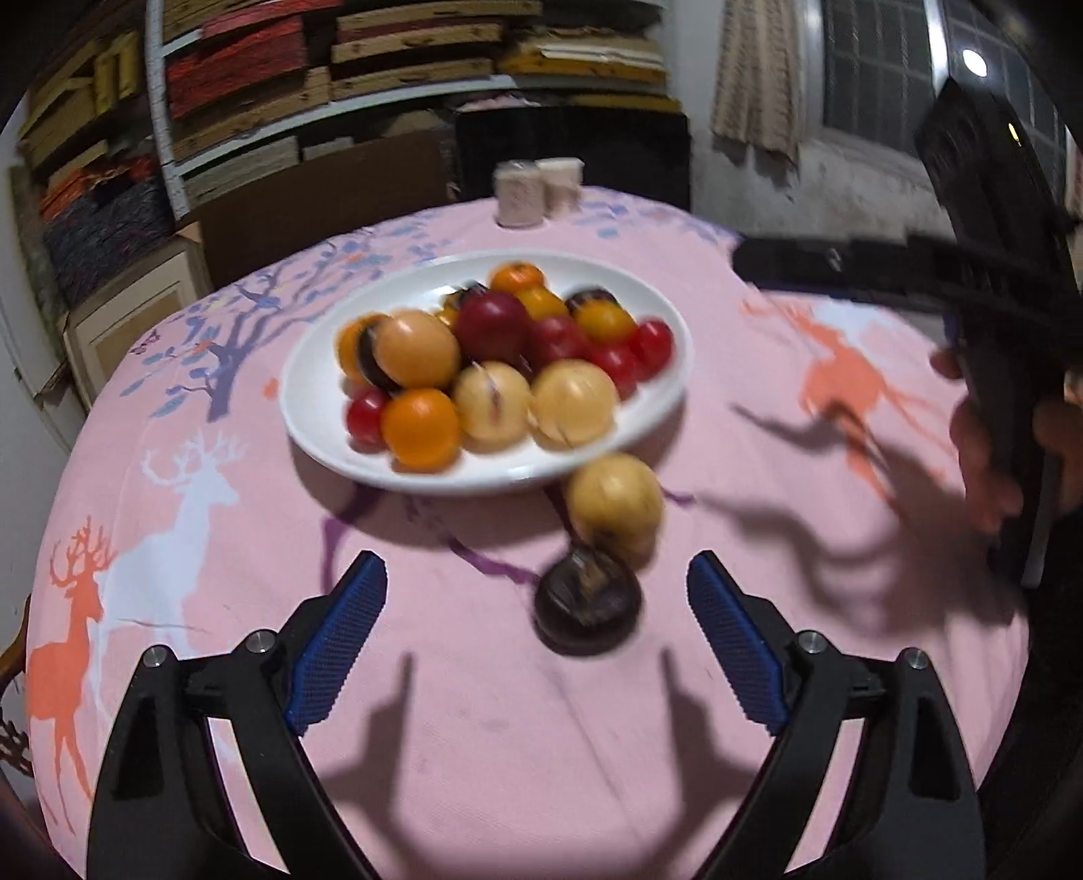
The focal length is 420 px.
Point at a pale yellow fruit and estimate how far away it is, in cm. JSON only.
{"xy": [573, 407], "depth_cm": 19.1}
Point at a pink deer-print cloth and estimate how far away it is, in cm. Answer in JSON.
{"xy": [468, 753], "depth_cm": 11.6}
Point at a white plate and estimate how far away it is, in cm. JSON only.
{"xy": [313, 401], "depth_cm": 22.7}
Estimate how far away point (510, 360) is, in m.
0.22
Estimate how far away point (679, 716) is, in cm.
12.0
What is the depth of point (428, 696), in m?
0.13
